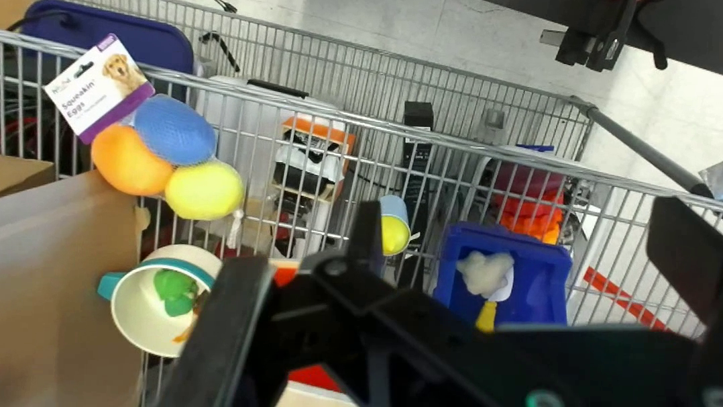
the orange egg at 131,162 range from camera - 20.0 inches
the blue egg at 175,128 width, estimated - 2.3 inches
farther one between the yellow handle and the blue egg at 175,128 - the yellow handle
